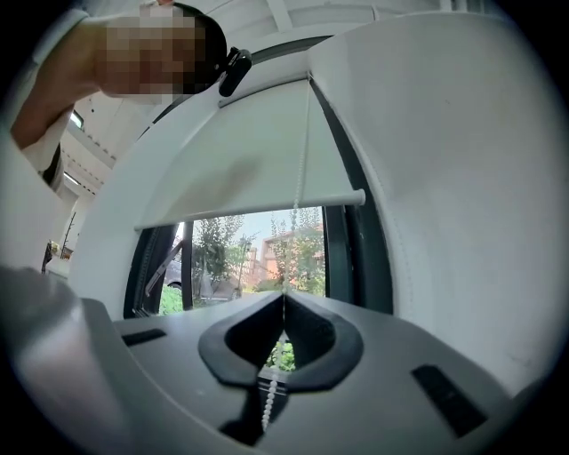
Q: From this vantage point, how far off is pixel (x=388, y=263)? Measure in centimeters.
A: 15.1
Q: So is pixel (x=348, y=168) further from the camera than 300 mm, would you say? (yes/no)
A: No
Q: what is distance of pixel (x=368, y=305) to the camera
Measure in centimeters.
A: 14.2
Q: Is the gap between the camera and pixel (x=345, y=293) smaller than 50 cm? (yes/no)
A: Yes
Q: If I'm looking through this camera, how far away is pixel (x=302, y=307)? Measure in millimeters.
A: 76
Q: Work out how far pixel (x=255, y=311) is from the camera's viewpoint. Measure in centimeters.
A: 7.0
